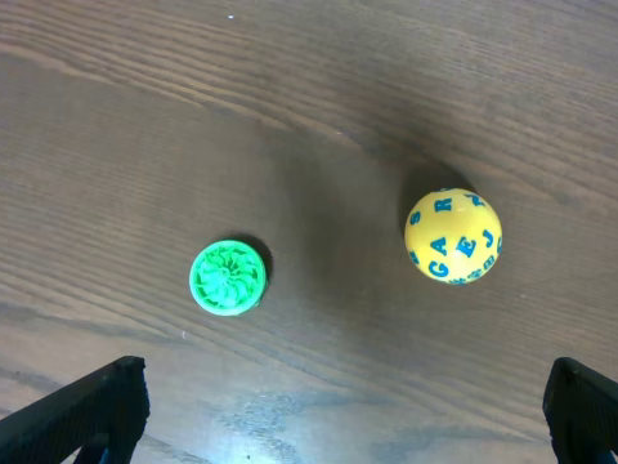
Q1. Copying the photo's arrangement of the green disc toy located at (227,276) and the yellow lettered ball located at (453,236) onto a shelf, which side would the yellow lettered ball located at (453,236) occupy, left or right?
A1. right

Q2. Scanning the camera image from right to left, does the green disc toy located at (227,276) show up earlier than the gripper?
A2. no

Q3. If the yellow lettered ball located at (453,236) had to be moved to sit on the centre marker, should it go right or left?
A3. left

